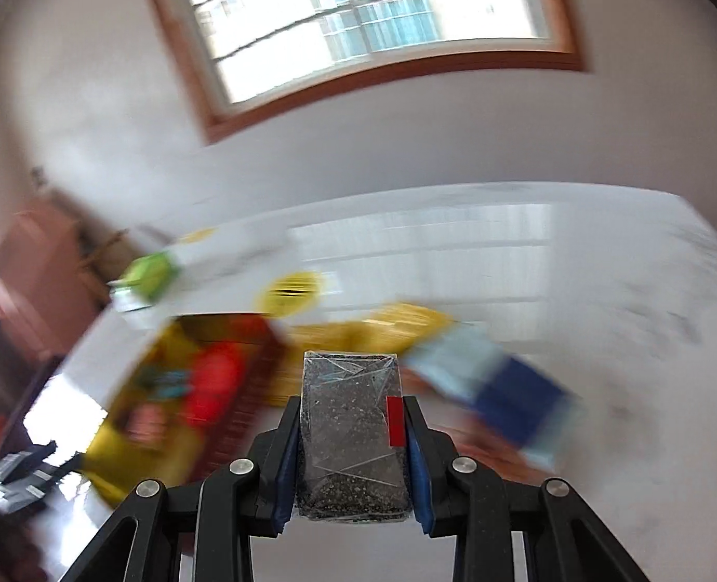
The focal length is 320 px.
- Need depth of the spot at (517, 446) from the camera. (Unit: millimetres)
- Approximately 153mm.
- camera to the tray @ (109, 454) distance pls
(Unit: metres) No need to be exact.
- About 0.24m from the camera.
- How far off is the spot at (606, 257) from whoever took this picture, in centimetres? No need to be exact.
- The depth is 30cm.
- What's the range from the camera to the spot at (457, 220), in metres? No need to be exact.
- Approximately 0.46m.
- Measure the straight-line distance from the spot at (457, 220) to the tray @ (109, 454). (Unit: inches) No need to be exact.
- It's about 22in.
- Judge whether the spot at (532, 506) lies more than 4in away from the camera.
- Nope
